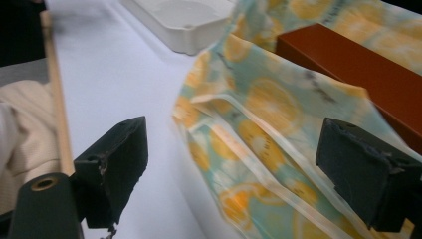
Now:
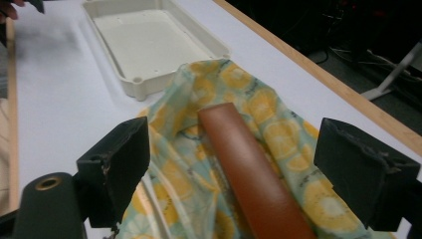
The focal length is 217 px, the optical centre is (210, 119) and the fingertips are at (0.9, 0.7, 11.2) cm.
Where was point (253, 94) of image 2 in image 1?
[337, 18]
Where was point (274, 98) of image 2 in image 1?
[377, 7]
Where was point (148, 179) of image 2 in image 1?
[230, 119]
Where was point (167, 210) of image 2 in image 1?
[268, 149]
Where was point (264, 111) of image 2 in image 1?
[361, 29]
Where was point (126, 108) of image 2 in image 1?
[178, 62]
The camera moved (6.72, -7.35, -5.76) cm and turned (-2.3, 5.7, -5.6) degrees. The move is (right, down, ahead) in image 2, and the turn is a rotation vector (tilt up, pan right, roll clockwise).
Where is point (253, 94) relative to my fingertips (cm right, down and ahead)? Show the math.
Match in image 1: (337, 18)
Lens distortion: small
Corrected for the turn = (337, 18) rotated by (2.3, -5.7, 5.6) degrees = (321, 24)
Parallax in y = 24 - 94 = -70 px
Pixels from centre = 24 - 119 = -95 px
Depth = (focal length × move down - pixels from centre × move ahead) / parallax = (217 × (-7.35) - (-95) × (-5.76)) / (-70) = (-1594.95 - 547.2) / (-70) = -2142.15 / (-70) = 30.6 cm
Right of the camera = (x - centre x) × depth / focal length = (253 - 210) × 30.6 / 217 = 6.1 cm
Down from the camera = (y - centre y) × depth / focal length = (94 - 119) × 30.6 / 217 = -3.5 cm
From the fingertips = (right, down, depth) - fingertips = (6.1, -3.5, 30.6) - (0.9, 0.7, 11.2) = (5.2, -4.2, 19.4) cm
Would the fingertips close on that exact spot? no
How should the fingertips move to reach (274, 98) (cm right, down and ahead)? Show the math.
Match in image 1: (377, 7)
Lens distortion: small
Corrected for the turn = (377, 7) rotated by (2.3, -5.7, 5.6) degrees = (357, 19)
Parallax in x = 357 - 274 = 83 px
Pixels from centre = 357 - 210 = 147 px
Depth = (focal length × move right - pixels from centre × move ahead) / parallax = (217 × 6.72 - 147 × (-5.76)) / 83 = (1458.24 - (-846.72)) / 83 = 2304.96 / 83 = 27.8 cm
Right of the camera = (x - centre x) × depth / focal length = (274 - 210) × 27.8 / 217 = 8.2 cm
Down from the camera = (y - centre y) × depth / focal length = (98 - 119) × 27.8 / 217 = -2.7 cm
From the fingertips = (right, down, depth) - fingertips = (8.2, -2.7, 27.8) - (0.9, 0.7, 11.2) = (7.3, -3.4, 16.6) cm
Would the fingertips close on that exact spot? no
